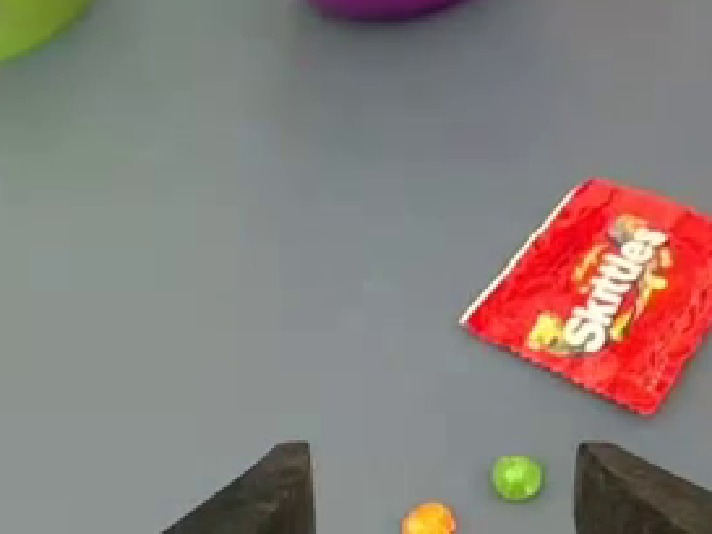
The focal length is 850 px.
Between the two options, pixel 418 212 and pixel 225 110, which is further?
pixel 225 110

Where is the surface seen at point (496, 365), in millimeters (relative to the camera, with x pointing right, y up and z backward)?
(48, -34, -283)

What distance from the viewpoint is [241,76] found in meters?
0.423

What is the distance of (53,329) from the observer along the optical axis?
1.097 feet

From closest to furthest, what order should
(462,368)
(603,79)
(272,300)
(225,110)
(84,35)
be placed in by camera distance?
(462,368) < (272,300) < (603,79) < (225,110) < (84,35)

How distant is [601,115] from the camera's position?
35.4 centimetres

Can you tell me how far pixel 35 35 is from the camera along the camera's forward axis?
1.567 ft

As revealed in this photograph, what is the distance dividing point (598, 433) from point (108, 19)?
14.24 inches

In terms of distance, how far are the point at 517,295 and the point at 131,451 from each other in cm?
14.5

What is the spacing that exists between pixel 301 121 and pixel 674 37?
0.551 feet

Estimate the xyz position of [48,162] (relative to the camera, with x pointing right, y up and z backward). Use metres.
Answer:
(-0.145, 0.048, -0.408)

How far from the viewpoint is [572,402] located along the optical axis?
0.268m

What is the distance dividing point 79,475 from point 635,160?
0.780 feet

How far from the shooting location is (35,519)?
0.278 meters

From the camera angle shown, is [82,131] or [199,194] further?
[82,131]

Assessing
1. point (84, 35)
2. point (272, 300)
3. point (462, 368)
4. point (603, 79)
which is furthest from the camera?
point (84, 35)

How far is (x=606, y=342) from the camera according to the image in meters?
0.275

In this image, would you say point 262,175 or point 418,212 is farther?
point 262,175

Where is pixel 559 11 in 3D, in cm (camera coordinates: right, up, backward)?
(9.6, 11.9, -40.7)

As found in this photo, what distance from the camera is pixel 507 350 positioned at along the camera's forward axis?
0.936 ft

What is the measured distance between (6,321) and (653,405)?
0.818 ft

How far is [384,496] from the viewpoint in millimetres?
259

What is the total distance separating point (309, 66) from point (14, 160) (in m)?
0.149
